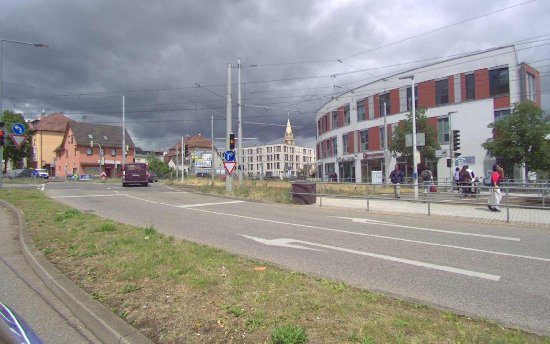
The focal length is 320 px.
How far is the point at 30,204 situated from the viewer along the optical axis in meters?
11.0

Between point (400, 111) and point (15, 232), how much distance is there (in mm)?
37505

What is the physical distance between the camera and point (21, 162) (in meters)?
73.3

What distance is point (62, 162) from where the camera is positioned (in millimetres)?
64191

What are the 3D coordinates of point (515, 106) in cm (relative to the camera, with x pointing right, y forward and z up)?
(2224, 2988, 589)

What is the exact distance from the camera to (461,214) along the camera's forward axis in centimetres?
975

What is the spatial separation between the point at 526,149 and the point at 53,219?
1272 inches

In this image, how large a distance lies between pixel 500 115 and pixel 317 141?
30.3 m

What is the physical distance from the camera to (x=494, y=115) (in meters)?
31.0

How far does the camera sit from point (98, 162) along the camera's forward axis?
59.7 m

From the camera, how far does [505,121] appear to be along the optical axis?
26.5m

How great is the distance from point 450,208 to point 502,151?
22996mm

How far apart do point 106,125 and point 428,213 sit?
69049mm

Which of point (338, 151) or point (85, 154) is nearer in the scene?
point (338, 151)

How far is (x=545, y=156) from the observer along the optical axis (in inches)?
1018

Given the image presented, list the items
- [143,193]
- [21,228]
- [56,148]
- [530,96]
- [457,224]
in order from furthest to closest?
[56,148]
[530,96]
[143,193]
[457,224]
[21,228]

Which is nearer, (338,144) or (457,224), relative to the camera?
(457,224)

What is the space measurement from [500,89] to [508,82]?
862 millimetres

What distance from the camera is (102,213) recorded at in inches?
402

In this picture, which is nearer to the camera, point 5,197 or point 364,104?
point 5,197

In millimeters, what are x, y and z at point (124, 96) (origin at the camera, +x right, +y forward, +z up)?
(-19074, 40356, 9273)

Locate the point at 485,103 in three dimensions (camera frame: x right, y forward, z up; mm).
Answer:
(20519, 31334, 6503)

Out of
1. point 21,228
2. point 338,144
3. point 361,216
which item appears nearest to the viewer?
point 21,228
